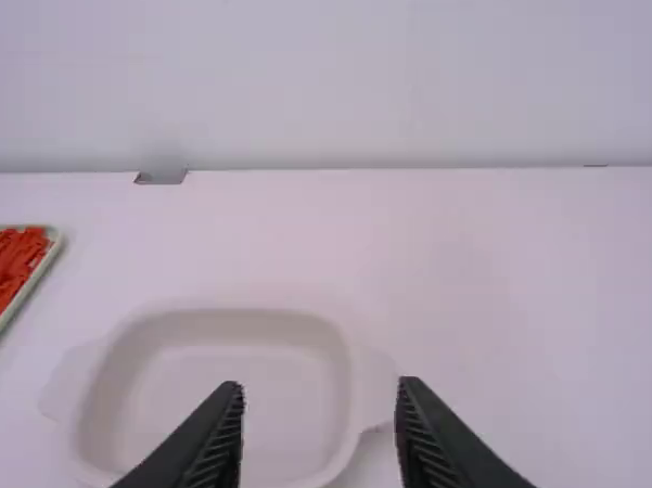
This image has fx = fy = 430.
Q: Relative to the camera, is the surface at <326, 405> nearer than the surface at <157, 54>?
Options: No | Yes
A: Yes
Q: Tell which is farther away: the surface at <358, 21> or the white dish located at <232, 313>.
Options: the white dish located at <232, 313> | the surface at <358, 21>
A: the surface at <358, 21>
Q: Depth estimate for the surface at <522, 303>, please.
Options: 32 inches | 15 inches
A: 15 inches
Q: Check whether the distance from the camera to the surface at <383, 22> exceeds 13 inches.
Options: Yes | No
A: Yes
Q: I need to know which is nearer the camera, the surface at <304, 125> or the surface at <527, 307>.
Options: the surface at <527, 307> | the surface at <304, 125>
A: the surface at <527, 307>
